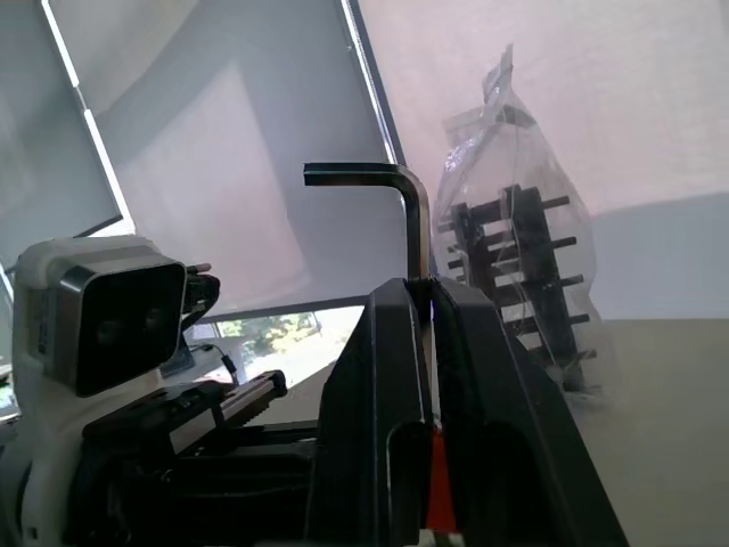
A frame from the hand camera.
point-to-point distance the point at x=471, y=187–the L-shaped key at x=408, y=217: 37 cm.
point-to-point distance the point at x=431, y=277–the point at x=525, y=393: 4 cm.
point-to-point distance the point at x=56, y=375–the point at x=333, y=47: 107 cm.
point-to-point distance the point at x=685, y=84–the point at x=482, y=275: 47 cm.
